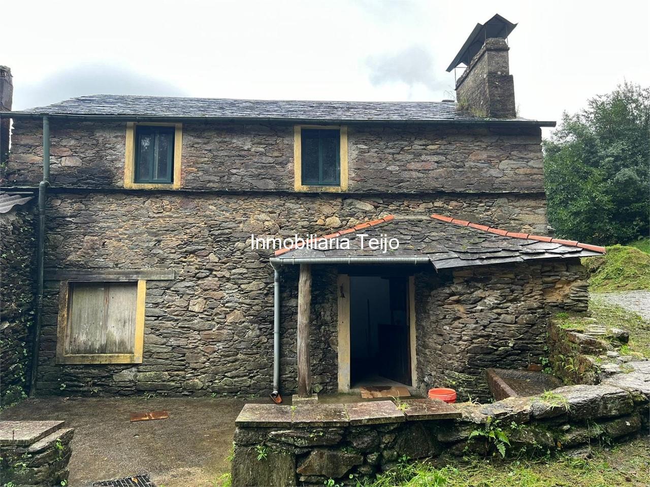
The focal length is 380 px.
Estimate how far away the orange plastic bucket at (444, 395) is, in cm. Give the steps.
Edge pixels: (428, 390), (456, 397)
Physical span ≈ 38.7 cm
Span in pixels = √((456 − 428)² + (397 − 390)²) = 29 px
Depth = focal length × physical span / span in pixels = 380 × 38.7 / 29 = 507.1 cm
